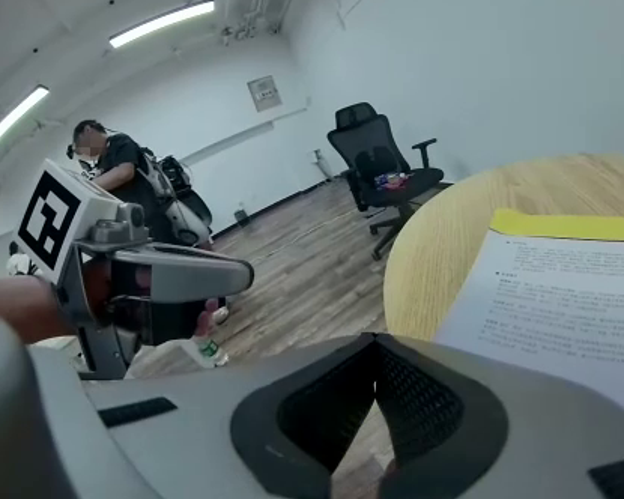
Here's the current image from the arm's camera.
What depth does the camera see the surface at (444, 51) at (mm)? Around 1145 millimetres.
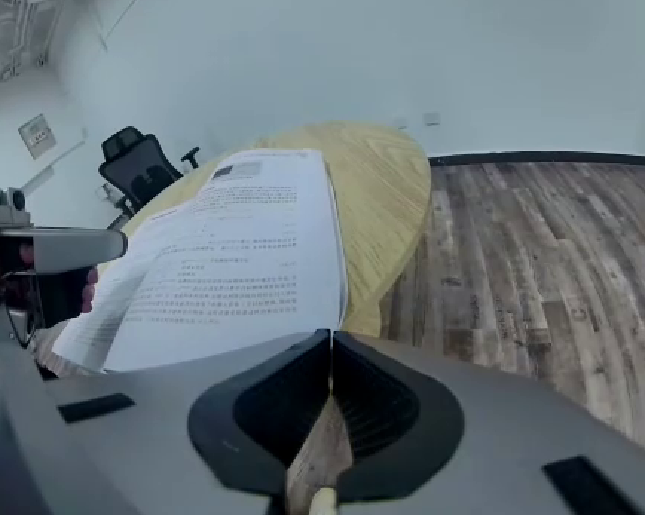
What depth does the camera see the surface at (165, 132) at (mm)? Around 1899 millimetres.
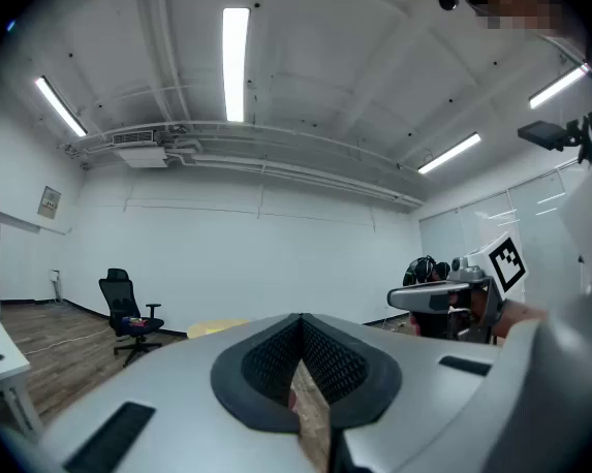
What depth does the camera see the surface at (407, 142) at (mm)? Around 2564 millimetres.
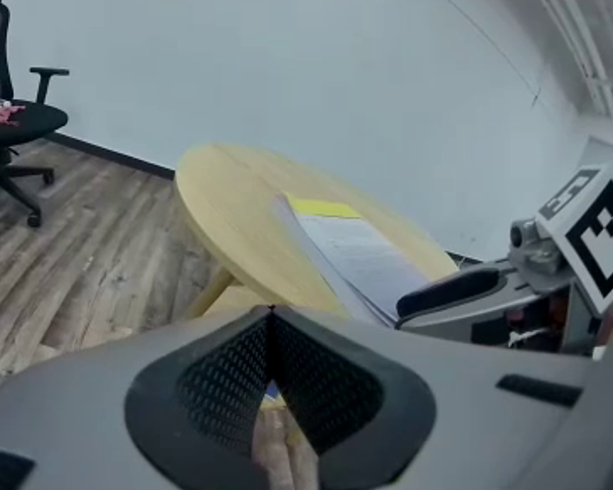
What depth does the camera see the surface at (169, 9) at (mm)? Around 963 millimetres.
